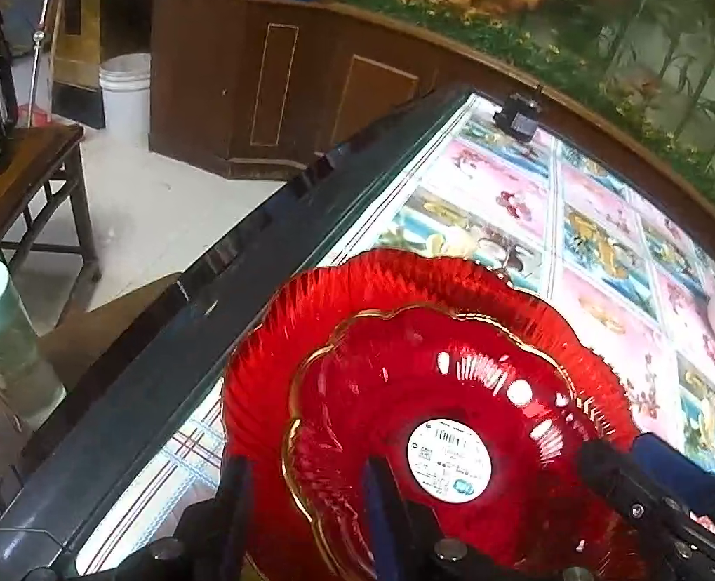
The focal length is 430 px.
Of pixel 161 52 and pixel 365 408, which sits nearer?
pixel 365 408

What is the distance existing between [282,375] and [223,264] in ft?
0.328

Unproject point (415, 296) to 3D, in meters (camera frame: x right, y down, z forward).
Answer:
(0.028, 0.003, 0.208)

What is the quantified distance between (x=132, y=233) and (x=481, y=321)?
1.290 metres

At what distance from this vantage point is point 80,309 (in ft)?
3.170

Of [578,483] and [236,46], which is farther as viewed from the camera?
[236,46]

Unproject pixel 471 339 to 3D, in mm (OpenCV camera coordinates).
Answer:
(56, 23, 208)

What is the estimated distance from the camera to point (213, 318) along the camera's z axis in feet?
0.676

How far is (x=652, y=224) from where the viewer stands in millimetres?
542

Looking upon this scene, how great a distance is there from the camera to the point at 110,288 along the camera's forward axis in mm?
1061

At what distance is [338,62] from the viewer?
4.247 feet

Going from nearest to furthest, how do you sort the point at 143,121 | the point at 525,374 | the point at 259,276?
1. the point at 525,374
2. the point at 259,276
3. the point at 143,121

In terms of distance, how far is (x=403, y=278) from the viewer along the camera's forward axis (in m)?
0.210

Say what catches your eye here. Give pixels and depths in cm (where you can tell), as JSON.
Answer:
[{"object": "smaller red glass plate", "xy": [461, 434]}, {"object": "larger ribbed plate", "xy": [313, 329], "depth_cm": 18.2}]

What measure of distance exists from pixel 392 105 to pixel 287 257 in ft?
4.088

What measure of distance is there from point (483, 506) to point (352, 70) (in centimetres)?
139.8

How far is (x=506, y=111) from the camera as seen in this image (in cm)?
54.5

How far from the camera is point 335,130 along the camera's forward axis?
146.5 centimetres
